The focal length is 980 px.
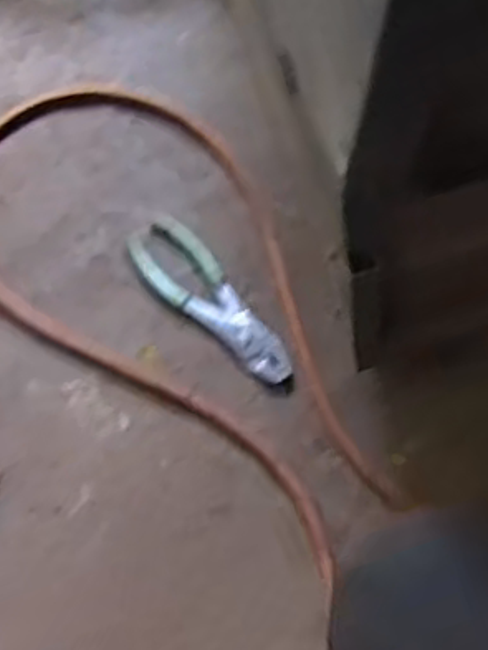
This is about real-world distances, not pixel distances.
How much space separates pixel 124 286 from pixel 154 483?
0.597ft

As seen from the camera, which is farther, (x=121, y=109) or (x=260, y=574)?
(x=121, y=109)

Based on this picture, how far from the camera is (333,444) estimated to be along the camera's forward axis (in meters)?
0.824

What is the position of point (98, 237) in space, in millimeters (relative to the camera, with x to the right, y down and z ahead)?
(-134, -83, 936)

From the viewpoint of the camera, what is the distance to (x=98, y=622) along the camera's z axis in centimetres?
80.9

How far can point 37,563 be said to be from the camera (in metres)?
0.828

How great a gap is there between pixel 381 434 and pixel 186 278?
226 mm

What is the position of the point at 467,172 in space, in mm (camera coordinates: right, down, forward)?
(125, -85, 535)

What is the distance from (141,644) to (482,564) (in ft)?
1.374

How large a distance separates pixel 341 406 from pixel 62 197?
13.46 inches

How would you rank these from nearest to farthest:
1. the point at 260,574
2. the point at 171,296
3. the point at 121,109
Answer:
1. the point at 260,574
2. the point at 171,296
3. the point at 121,109

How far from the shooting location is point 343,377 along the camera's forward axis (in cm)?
84.3

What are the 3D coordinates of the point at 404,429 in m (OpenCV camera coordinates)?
(0.136, 0.087, 0.826)

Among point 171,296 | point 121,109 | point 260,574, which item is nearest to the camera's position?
point 260,574

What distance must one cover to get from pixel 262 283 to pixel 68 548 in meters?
0.270

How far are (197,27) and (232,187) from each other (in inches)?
8.07

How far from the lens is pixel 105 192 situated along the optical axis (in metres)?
0.957

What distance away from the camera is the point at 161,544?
0.824 m

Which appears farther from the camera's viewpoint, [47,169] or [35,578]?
[47,169]

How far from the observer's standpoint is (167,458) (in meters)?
0.846

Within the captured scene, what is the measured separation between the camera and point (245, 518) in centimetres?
81.7

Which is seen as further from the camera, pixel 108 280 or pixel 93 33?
pixel 93 33

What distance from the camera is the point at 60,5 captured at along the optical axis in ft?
3.396
